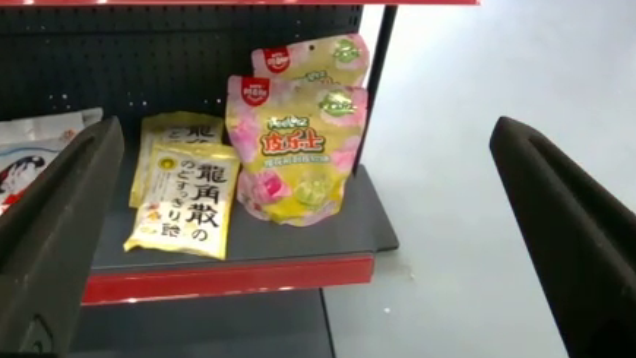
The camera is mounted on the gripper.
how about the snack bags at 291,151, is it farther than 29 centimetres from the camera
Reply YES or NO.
YES
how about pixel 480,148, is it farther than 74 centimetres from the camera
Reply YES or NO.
YES
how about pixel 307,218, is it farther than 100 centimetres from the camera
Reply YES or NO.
NO
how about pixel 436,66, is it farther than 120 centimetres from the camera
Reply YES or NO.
YES
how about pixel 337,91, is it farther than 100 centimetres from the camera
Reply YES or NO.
NO
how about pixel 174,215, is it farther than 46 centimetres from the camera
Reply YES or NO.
YES
